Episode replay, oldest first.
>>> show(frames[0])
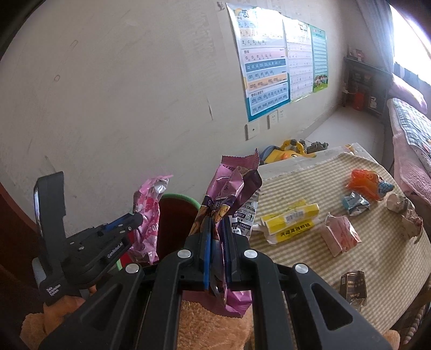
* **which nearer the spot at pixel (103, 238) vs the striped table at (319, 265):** the spot at pixel (103, 238)
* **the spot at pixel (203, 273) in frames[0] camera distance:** 0.067 metres
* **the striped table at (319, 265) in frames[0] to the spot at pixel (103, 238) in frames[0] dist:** 0.334 metres
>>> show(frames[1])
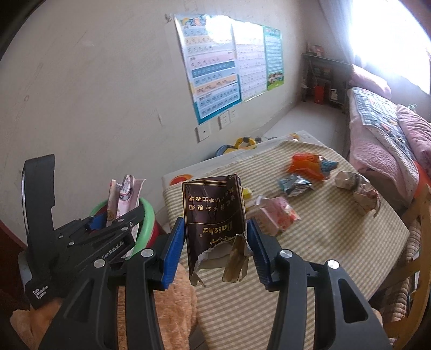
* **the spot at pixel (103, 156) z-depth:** 0.508 metres
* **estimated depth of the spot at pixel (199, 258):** 0.105 metres
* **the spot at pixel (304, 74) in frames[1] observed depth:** 1.715 metres
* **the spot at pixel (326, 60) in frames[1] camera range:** 1.439 metres
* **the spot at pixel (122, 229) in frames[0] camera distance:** 0.159 metres
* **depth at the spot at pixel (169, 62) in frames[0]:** 0.411 metres
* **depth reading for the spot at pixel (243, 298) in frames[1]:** 0.224 metres
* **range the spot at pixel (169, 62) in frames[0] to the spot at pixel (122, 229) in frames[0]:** 0.498 metres
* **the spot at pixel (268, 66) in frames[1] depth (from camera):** 1.054 metres
